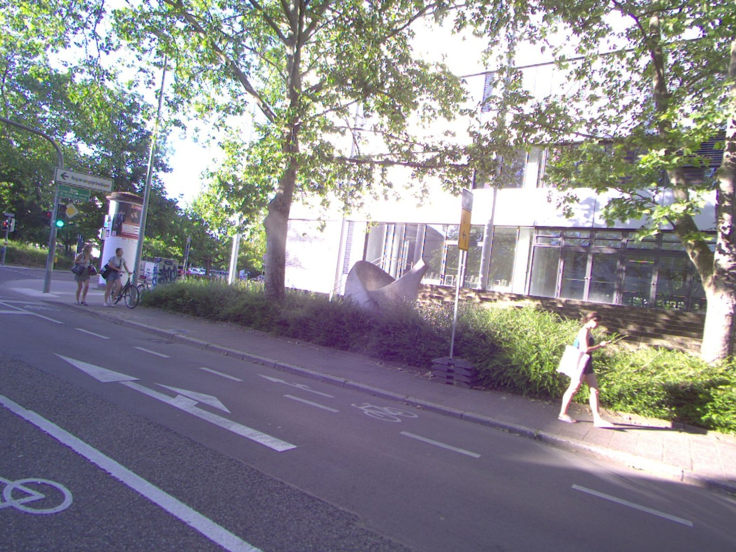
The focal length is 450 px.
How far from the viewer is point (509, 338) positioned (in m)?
8.48

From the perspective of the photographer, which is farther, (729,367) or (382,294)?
(382,294)

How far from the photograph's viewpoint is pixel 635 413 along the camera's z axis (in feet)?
23.1

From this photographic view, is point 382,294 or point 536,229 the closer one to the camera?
point 382,294

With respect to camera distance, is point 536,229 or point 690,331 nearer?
point 690,331

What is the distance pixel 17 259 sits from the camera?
111 feet

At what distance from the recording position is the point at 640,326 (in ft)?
45.1

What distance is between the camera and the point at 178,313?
46.0ft

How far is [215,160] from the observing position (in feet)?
57.1

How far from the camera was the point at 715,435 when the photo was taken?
21.0ft

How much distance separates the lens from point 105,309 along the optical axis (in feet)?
45.1

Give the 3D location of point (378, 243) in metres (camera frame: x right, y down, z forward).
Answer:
(0.65, -1.85, 27.31)

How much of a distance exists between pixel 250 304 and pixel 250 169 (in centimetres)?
498

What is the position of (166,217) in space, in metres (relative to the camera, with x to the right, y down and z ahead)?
(-17.82, -4.96, 40.88)

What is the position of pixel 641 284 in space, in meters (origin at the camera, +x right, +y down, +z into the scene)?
(29.62, 0.85, 48.27)

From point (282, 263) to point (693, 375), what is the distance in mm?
9588

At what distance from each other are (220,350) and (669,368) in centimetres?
841

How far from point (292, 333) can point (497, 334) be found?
16.9ft

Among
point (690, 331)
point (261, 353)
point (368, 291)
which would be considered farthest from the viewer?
point (690, 331)

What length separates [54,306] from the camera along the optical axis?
1397cm

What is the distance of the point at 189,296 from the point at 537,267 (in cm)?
1557

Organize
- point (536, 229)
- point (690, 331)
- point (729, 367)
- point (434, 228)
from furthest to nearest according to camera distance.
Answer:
1. point (434, 228)
2. point (536, 229)
3. point (690, 331)
4. point (729, 367)

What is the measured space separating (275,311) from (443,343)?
4993 millimetres
